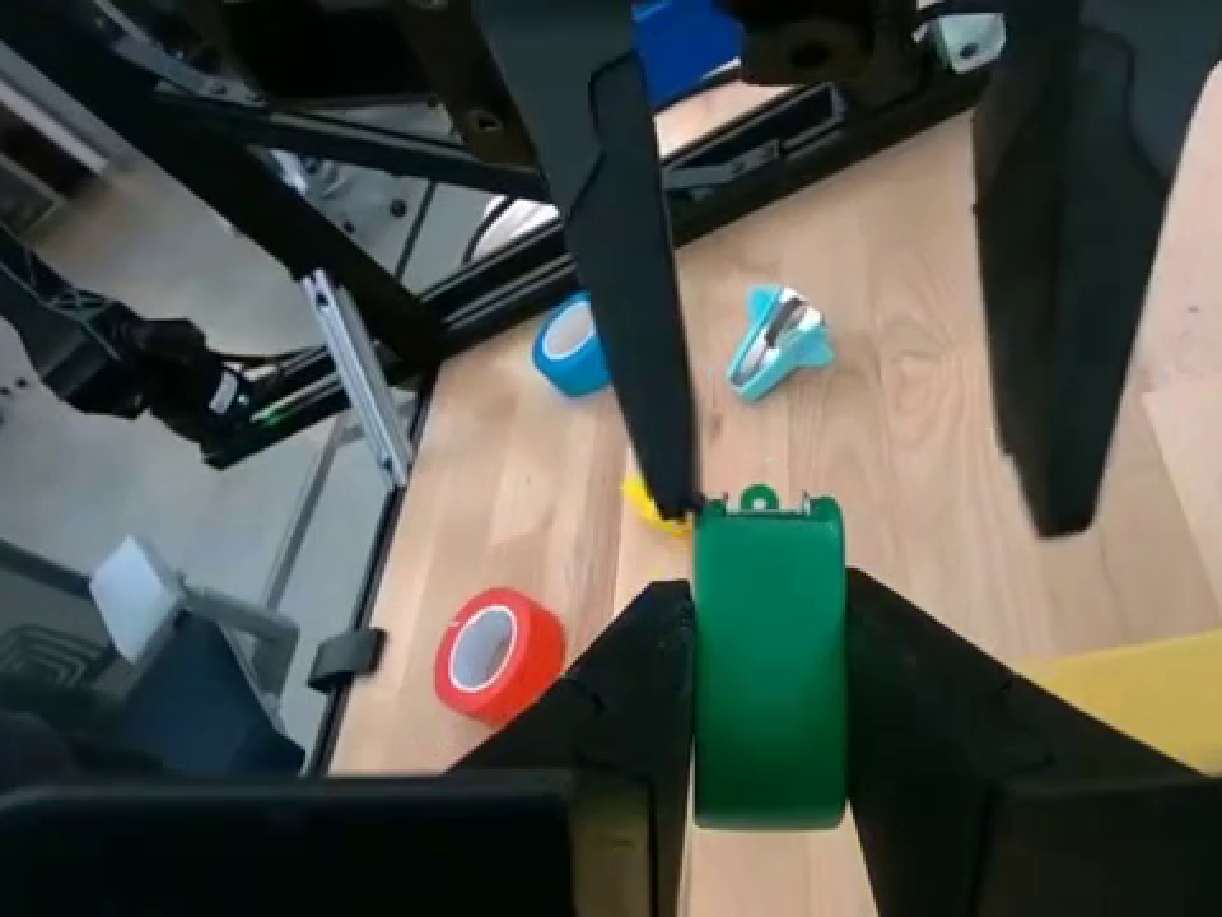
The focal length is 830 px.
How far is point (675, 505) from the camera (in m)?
0.091
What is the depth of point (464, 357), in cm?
59.6
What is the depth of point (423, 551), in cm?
49.8
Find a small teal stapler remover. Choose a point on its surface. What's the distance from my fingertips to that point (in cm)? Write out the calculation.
Where the fingertips would meet: at (755, 603), depth ≈ 10.9 cm
Small teal stapler remover: at (787, 334), depth ≈ 39.1 cm
Forward = object depth − fingertip depth = 39.1 − 10.9 = 28.2 cm
Right of the fingertips ≈ 4.2 cm
Down from the fingertips ≈ -7.9 cm
Total distance = √(forward² + right² + down²) = √(28.2² + 4.2² + (-7.9)²) = 29.6 cm
